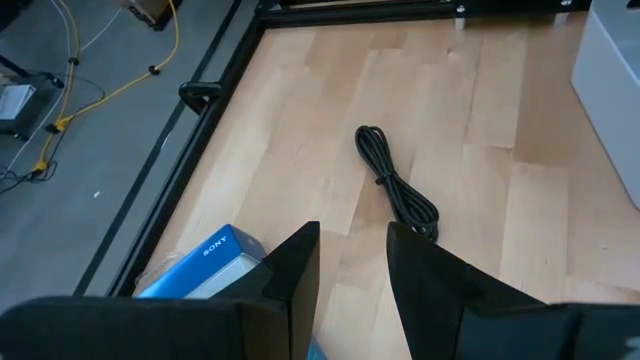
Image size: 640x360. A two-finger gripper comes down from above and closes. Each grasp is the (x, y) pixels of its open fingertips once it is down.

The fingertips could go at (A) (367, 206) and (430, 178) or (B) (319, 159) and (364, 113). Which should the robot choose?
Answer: A

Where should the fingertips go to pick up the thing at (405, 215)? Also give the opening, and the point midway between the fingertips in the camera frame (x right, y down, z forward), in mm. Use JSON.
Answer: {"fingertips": [[370, 195], [408, 174]], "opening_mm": 45, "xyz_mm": [70, 2, 341]}

